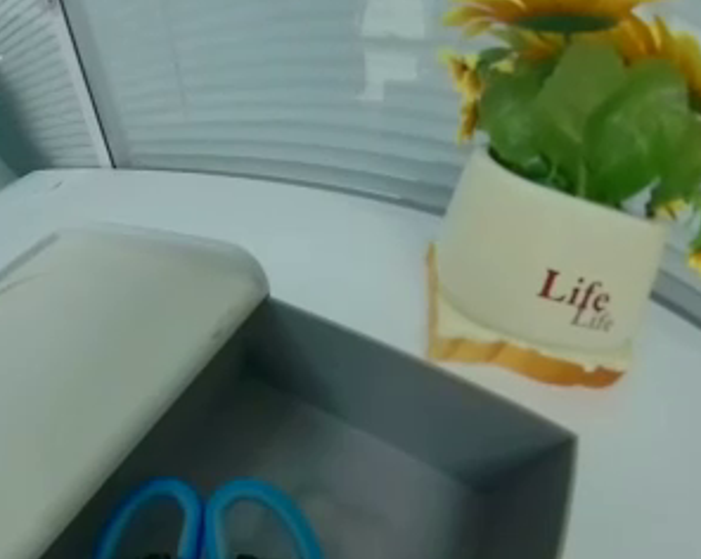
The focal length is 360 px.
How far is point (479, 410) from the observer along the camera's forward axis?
13.0 centimetres

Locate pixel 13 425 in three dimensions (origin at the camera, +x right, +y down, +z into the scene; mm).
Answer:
(-99, 39, 69)

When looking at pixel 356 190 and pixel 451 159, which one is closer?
pixel 451 159

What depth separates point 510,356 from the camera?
20.8cm

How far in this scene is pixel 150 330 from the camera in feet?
0.350

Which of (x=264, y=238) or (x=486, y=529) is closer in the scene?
(x=486, y=529)

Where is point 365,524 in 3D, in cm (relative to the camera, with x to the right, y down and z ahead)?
(1.3, 9.6, 12.9)

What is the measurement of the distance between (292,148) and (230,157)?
8.9 centimetres

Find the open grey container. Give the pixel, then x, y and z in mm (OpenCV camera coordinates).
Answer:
(387, 467), at (21, 80, 150)

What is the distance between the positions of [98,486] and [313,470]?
0.325ft

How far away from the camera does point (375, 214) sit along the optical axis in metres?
0.358

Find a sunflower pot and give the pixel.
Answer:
[552,287]

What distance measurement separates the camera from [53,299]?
116mm

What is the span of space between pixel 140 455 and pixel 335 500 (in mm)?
87

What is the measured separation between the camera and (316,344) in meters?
0.149

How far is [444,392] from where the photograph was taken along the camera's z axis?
0.439 feet

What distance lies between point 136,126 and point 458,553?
1.958 feet

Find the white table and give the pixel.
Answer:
(695, 500)

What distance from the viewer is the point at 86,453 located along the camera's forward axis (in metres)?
0.068

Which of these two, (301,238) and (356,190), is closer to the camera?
(301,238)
